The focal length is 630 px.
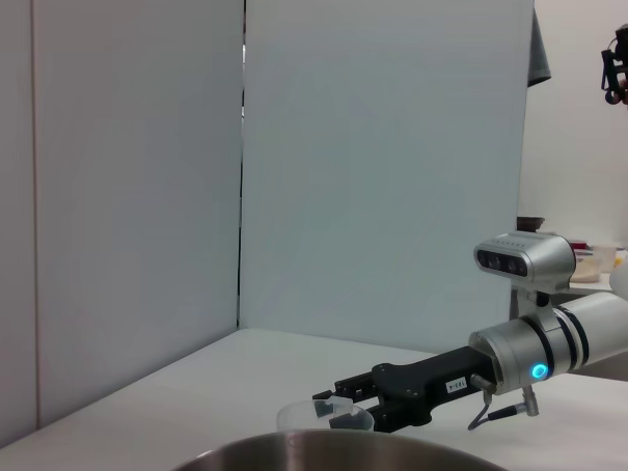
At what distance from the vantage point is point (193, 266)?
2.791 ft

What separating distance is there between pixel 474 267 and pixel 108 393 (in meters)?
0.49

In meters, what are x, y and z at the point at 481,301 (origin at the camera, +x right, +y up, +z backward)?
(0.226, -0.089, -0.862)

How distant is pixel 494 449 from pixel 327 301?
1.280 feet

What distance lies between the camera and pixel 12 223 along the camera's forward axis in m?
0.56

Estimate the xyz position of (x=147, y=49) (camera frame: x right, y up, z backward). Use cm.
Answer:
(-18.9, 21.2, -72.1)

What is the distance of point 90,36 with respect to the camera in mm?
635

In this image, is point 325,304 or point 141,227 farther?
point 325,304

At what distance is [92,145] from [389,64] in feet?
1.37

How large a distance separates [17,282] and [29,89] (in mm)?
175

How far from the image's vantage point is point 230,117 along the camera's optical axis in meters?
0.91

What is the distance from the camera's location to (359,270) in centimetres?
91.5

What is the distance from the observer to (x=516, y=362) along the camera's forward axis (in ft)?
1.75

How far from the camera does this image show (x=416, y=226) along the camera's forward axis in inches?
34.63

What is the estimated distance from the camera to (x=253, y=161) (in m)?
0.95

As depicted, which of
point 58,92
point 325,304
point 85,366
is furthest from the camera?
point 325,304

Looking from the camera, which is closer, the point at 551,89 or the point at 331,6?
the point at 331,6

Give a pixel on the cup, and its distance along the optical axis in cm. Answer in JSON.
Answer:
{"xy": [324, 413], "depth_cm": 47.7}
